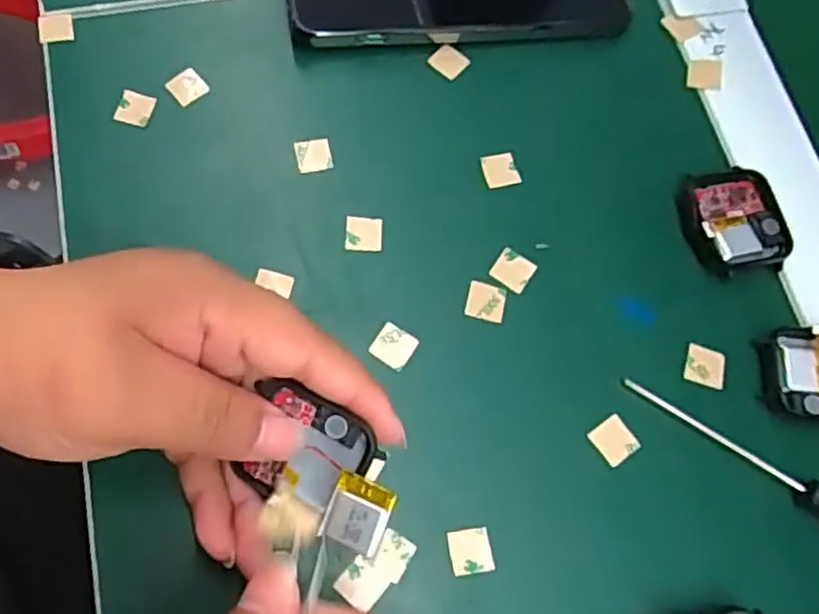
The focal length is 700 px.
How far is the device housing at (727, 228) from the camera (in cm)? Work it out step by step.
Opposite edges: (679, 223), (786, 223)
True span ≈ 4.6 cm
Span in the image = 786 - 679 = 107 px
Distance from the camera = focal length * true span / span in the image = 700 * 4.6 / 107 = 30.1 cm
